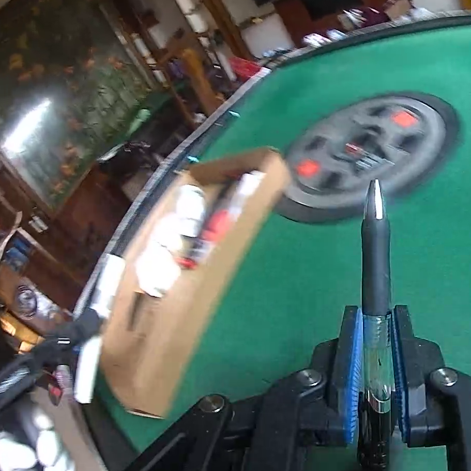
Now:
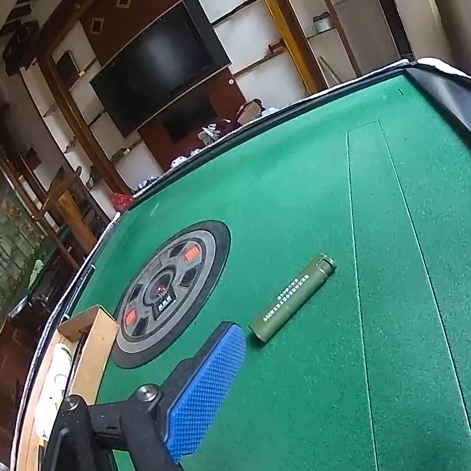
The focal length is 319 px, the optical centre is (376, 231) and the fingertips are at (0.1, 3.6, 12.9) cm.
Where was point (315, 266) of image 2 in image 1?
out of view
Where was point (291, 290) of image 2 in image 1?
out of view
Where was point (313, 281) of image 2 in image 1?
out of view
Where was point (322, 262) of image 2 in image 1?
out of view
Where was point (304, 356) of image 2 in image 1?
out of view
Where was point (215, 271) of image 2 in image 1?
[448, 143]
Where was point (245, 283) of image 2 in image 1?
out of view
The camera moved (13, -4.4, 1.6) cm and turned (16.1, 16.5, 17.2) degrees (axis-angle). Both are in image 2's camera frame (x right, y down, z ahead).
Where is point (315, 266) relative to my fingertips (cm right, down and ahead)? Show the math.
In image 1: out of view, so can't triangulate
Depth by eye: about 23.1 cm
Right of the camera = (x - centre x) * depth / focal length = (315 - 376) * 23.1 / 319 = -4.4 cm
Down from the camera = (y - centre y) * depth / focal length = (266 - 231) * 23.1 / 319 = 2.5 cm
Offset = (right, down, depth) - fingertips = (-4.4, 2.5, 23.1) - (0.1, 3.6, 12.9) = (-4.5, -1.1, 10.2) cm
Is that point where the fingertips would close? no
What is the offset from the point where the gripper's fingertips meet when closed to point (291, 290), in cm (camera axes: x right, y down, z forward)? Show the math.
In image 1: out of view, so can't triangulate
Depth by eye: about 22.1 cm
Right of the camera: about -6.1 cm
Down from the camera: about 4.3 cm
Offset = (right, down, depth) - fingertips = (-6.1, 4.3, 22.1) - (0.1, 3.6, 12.9) = (-6.2, 0.7, 9.2) cm
Is that point where the fingertips would close? no
